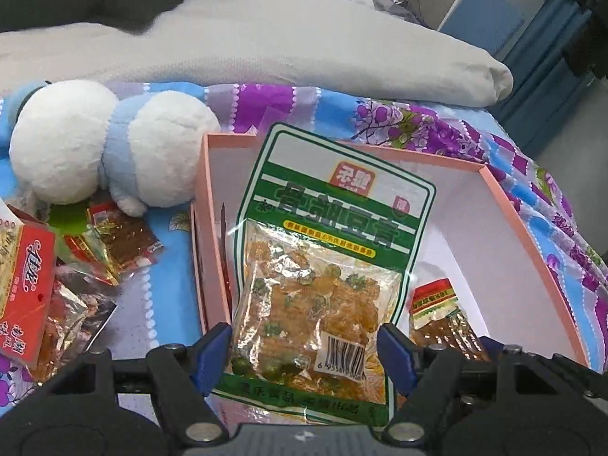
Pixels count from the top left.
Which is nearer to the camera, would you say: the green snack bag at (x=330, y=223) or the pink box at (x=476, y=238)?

the green snack bag

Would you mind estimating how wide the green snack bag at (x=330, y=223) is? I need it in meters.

0.090 m

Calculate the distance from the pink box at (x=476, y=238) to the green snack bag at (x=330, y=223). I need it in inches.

12.4 in

